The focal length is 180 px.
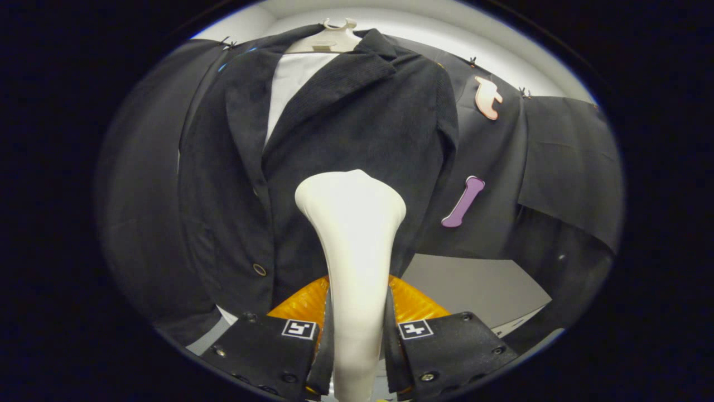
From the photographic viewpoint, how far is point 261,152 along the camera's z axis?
0.549 ft

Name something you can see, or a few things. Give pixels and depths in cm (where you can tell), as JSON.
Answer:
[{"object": "hanger", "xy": [328, 39]}, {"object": "dark jacket", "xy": [346, 123], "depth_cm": 16.8}, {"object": "white garment steamer", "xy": [352, 234], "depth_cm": 11.5}]

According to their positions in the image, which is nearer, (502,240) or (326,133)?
(326,133)

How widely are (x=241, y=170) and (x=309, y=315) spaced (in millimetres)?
189

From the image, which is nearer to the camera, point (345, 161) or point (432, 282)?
point (345, 161)

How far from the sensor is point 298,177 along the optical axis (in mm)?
174

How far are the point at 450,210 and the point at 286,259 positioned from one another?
76.9 cm

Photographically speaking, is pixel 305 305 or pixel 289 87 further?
pixel 289 87

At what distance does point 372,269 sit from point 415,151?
148 millimetres

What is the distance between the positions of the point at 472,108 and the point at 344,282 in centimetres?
89.3

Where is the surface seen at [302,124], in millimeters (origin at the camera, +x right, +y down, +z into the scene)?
(-61, -93, 161)

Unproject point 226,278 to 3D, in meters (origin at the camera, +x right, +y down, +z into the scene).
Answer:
(-0.203, 0.128, 0.185)

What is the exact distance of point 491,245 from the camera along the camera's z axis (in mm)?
798

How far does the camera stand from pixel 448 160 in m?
0.209

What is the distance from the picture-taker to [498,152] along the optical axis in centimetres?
66.1

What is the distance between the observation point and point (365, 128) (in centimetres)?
17.3

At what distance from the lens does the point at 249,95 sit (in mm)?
147

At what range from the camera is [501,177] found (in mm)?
708
